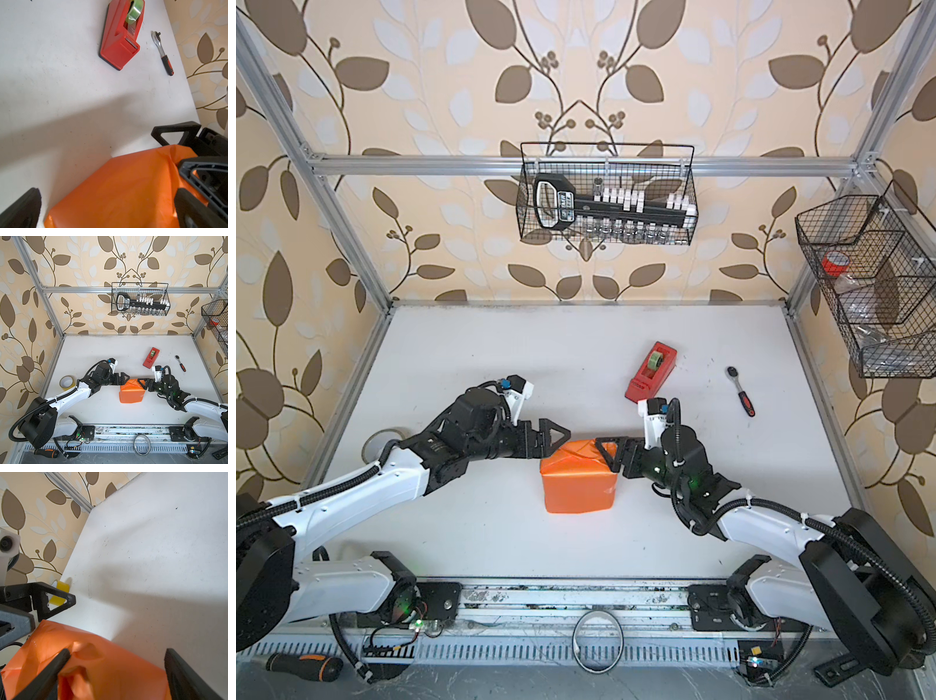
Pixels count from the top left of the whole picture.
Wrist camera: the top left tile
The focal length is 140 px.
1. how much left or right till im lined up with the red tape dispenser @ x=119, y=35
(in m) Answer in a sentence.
I'd say 0.023m to the right.
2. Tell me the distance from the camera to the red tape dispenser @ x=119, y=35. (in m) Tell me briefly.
0.247m or so.
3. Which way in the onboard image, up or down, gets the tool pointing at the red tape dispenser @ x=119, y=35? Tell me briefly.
Up from the camera's view.
